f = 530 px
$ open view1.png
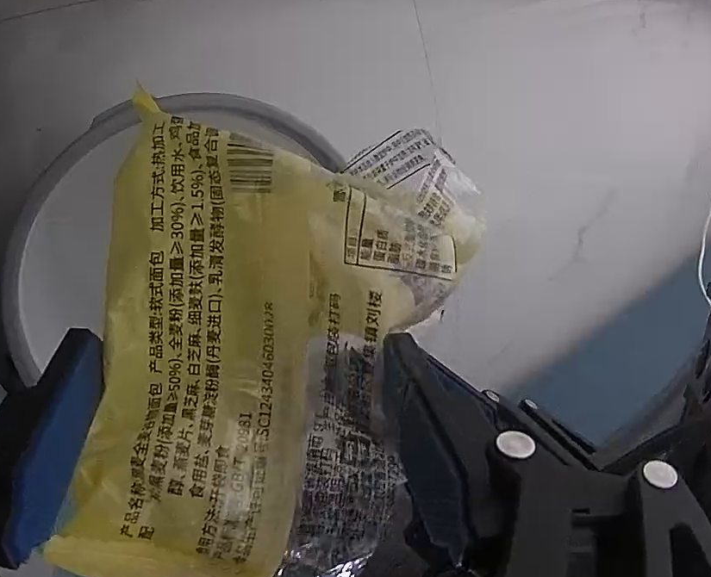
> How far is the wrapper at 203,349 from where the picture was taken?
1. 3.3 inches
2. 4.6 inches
2. 4.6 inches
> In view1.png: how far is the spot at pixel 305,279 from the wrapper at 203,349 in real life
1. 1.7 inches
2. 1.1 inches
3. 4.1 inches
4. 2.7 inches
2. 1.1 inches
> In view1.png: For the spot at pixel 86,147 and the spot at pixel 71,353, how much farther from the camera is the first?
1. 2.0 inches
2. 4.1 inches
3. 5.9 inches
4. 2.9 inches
2. 4.1 inches
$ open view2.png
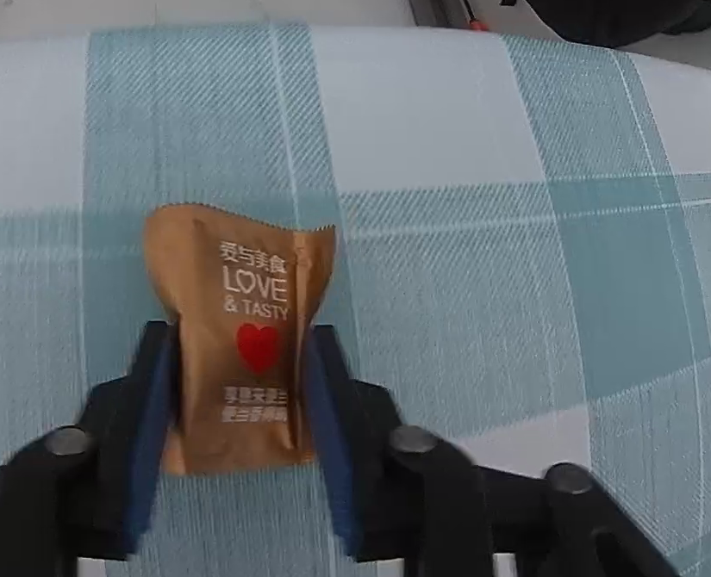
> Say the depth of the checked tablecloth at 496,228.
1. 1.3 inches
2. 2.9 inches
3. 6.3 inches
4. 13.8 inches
3. 6.3 inches
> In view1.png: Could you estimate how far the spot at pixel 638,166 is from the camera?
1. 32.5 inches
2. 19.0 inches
1. 32.5 inches
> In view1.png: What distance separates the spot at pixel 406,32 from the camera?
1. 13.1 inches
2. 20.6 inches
2. 20.6 inches
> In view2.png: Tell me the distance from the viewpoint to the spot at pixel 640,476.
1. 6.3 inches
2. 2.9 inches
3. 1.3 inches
1. 6.3 inches
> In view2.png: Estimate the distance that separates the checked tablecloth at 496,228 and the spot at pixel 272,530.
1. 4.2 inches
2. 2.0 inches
1. 4.2 inches
